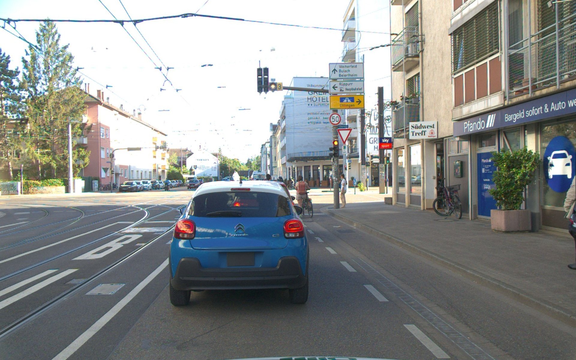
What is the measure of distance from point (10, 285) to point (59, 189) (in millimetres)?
56272

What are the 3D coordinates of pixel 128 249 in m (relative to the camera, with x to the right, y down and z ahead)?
(-3.58, 1.49, 10.53)

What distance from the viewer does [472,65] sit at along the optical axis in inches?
540

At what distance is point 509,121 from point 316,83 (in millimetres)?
63783

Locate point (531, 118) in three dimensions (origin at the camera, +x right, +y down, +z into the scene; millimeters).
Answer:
(5365, -1255, 10879)

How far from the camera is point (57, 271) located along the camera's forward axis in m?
8.21

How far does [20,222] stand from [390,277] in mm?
15784

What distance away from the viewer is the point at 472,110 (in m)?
13.6

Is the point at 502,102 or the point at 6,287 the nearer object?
the point at 6,287

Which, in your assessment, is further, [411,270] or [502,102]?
[502,102]

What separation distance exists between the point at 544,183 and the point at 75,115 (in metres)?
57.7

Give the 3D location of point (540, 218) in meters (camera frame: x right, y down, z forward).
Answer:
(5.90, 0.93, 11.52)

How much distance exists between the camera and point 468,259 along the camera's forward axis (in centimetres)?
829

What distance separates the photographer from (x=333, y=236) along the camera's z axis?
13.4 metres

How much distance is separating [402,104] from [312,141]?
2082 inches

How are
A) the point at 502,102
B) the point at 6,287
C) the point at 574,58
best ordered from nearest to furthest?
1. the point at 6,287
2. the point at 574,58
3. the point at 502,102

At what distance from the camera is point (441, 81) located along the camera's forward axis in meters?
17.3

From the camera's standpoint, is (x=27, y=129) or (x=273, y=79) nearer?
(x=273, y=79)

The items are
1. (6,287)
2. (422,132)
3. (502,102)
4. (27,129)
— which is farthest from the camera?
(27,129)

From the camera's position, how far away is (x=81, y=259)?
30.6 ft

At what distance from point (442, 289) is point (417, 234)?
5.30m

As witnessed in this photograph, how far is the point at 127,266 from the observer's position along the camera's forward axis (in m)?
8.65

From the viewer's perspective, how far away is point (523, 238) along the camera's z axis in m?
10.2
